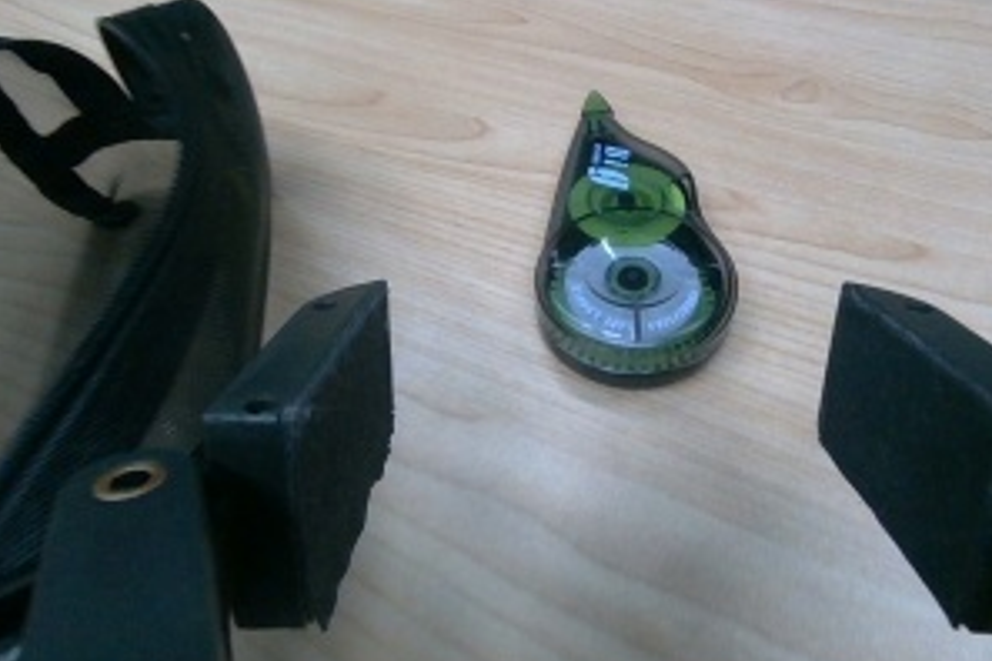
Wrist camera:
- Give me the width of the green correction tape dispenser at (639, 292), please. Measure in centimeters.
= 4.8
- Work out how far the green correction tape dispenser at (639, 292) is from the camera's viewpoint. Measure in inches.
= 6.8
